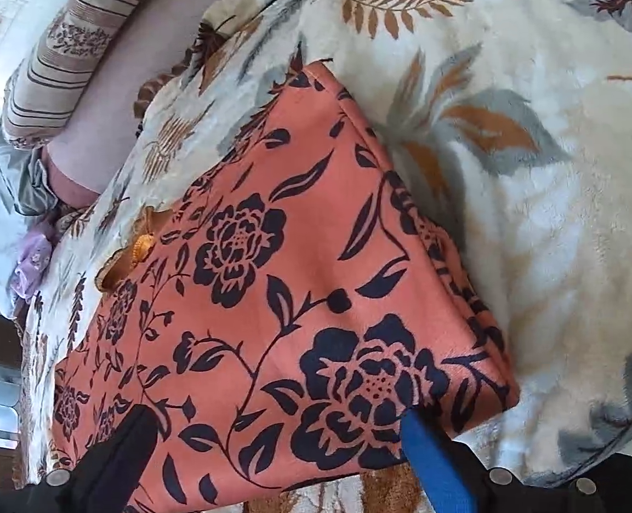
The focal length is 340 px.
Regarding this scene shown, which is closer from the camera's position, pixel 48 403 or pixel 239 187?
pixel 239 187

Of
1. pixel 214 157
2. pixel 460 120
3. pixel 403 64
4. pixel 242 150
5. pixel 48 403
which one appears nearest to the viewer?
pixel 460 120

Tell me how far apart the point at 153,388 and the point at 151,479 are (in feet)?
0.211

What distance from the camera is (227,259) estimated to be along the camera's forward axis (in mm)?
206

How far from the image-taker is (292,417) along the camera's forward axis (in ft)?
0.454

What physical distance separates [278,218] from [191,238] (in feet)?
0.284

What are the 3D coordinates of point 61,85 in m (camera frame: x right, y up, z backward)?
(-0.459, 0.356, -0.443)

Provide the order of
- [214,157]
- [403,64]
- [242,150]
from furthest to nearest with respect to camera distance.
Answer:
[214,157] > [242,150] > [403,64]

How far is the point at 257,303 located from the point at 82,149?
2.257ft

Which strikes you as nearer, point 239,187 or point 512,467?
point 512,467

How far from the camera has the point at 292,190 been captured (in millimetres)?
191

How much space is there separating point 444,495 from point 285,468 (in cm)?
8.4

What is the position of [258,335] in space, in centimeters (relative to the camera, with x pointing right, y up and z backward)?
(-2.9, -3.9, -16.2)

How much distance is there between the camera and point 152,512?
0.164 m

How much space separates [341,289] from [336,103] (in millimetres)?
110

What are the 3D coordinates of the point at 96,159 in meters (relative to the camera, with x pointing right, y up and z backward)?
(-0.471, 0.237, -0.607)

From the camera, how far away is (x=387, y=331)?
0.409ft

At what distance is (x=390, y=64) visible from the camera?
218 millimetres

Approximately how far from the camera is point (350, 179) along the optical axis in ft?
0.520

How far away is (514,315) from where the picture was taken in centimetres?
11.6

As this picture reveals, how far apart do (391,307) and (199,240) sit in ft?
0.513

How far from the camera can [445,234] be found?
131 millimetres

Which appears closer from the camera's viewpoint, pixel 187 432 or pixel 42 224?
pixel 187 432
